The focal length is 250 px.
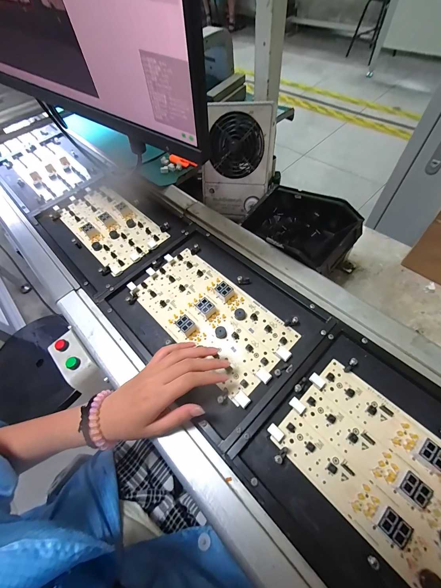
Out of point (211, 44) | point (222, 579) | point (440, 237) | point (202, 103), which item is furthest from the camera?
point (211, 44)

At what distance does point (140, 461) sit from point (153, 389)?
0.291 meters

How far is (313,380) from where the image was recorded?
1.045 feet

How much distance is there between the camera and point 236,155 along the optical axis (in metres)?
0.502

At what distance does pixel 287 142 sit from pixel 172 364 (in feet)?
6.499

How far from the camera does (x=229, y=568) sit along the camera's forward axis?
1.231 feet

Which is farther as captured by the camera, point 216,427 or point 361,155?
point 361,155

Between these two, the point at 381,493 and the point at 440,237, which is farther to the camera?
the point at 440,237

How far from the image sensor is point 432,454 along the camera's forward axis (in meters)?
0.257

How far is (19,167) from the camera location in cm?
69.2

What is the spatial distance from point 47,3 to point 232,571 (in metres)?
0.728

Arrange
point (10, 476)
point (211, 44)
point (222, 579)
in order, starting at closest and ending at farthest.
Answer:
point (10, 476)
point (222, 579)
point (211, 44)

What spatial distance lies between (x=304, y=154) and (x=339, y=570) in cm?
212.9

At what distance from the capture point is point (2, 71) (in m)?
0.364

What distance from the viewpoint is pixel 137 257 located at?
1.557ft

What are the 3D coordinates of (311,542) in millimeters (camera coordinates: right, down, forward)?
(90, 244, 246)

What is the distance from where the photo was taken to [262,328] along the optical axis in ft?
1.220

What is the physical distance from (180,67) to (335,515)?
1.451ft

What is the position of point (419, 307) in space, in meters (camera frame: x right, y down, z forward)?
(0.372, 0.026, 0.469)

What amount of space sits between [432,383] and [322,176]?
174.5 centimetres

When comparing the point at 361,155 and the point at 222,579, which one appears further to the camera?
the point at 361,155

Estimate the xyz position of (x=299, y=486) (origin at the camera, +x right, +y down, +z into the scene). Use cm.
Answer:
(8.5, 20.8, 27.0)

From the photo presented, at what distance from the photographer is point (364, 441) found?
0.284 meters
